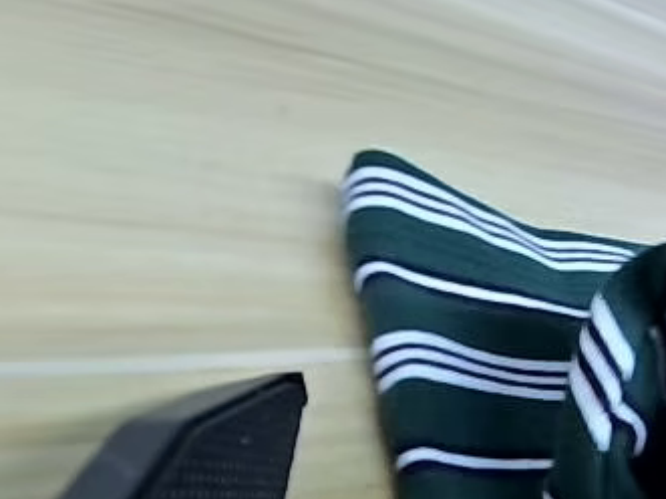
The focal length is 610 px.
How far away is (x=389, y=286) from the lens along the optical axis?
0.13 metres

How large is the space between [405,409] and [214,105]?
0.09m

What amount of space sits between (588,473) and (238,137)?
4.60 inches

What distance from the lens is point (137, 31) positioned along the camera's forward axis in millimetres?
178

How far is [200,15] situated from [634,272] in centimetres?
14.9

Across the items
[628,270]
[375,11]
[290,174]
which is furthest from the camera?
[375,11]

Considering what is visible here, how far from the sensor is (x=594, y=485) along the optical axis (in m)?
0.08

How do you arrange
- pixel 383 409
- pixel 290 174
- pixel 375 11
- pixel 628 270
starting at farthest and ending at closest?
pixel 375 11 > pixel 290 174 > pixel 383 409 > pixel 628 270

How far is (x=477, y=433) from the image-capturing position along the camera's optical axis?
112 mm

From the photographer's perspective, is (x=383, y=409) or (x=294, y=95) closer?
(x=383, y=409)

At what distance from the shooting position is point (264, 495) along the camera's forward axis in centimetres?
8.2

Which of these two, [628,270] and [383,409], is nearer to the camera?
[628,270]

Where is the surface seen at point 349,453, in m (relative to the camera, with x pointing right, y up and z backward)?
(0.002, -0.038, -0.110)

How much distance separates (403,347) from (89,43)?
4.18 inches

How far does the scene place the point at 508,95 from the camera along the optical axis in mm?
225

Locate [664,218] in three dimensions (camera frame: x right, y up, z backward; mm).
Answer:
(118, 13, -207)

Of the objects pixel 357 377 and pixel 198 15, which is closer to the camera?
pixel 357 377

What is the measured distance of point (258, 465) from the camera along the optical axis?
82 millimetres

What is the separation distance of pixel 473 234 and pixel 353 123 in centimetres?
5.4

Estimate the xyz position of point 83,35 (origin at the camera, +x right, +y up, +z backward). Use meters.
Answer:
(-0.057, 0.049, -0.169)

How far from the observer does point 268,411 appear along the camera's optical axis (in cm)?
8.4

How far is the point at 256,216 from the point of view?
14.6cm

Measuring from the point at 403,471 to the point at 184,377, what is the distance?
0.04m
